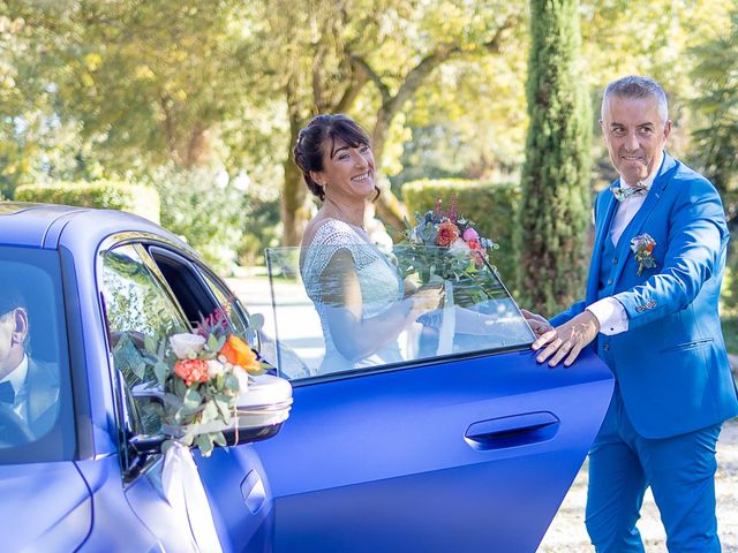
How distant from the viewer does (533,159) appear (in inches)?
505

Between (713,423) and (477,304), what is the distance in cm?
88

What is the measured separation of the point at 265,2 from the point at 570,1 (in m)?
5.05

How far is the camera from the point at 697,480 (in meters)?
3.19

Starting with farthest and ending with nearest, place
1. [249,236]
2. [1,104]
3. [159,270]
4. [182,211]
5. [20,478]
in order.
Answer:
[249,236] > [182,211] > [1,104] > [159,270] > [20,478]

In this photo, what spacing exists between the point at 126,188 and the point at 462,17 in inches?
257

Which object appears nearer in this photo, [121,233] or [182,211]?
[121,233]

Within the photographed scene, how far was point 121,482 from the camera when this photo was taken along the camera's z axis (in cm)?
204

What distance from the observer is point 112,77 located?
686 inches

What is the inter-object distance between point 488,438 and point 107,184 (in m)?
15.8

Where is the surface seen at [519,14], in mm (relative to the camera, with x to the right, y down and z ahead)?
(2570, -4481, 17172)

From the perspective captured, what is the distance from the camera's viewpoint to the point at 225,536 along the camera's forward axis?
2.38m

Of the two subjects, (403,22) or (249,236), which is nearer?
(403,22)

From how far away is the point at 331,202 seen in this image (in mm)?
3607

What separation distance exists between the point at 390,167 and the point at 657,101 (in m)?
19.8

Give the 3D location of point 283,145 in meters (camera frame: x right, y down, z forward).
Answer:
(-2.06, -3.14, 24.12)

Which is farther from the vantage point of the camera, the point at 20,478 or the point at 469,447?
the point at 469,447

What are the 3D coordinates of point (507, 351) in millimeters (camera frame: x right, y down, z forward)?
(401, 218, 2900)

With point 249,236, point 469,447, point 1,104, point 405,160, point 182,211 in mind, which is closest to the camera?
point 469,447

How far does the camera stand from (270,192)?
3503 centimetres

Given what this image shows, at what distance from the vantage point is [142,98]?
60.3 feet

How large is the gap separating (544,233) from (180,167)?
1223cm

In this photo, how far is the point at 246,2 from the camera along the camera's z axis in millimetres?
15719
